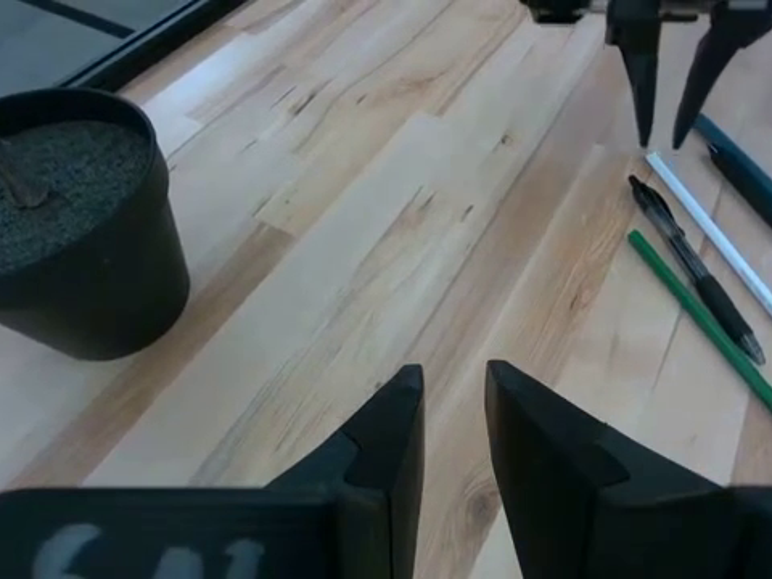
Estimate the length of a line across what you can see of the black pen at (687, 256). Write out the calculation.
Actual size: about 14.1 cm
Edge pixels: (633, 176), (760, 364)
Size in the image = sqrt((760 - 633)^2 + (364 - 176)^2) = 227 px
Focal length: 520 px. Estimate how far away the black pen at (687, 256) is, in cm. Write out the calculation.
Depth = focal length * actual size / size in the image = 520 * 14.1 / 227 = 32.3 cm
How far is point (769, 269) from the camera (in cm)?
31.0
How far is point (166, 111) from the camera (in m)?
0.404
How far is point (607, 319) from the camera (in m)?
0.293
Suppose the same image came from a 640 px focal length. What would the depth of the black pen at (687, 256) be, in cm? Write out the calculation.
Depth = focal length * actual size / size in the image = 640 * 14.1 / 227 = 39.8 cm
